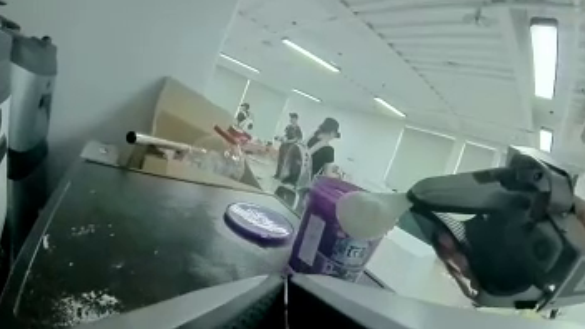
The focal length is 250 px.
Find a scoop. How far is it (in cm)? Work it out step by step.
Location: (371, 213)
Opposite edges: (373, 193), (373, 238)
Size in the image = 238 − 193 = 45 px
Actual size ≈ 3.6 cm
Depth = focal length × actual size ÷ size in the image = 250 × 3.6 ÷ 45 = 20.0 cm
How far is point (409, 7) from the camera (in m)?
2.116
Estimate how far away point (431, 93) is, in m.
3.904
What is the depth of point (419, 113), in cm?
485.4
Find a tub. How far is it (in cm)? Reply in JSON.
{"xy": [328, 230], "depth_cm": 38.2}
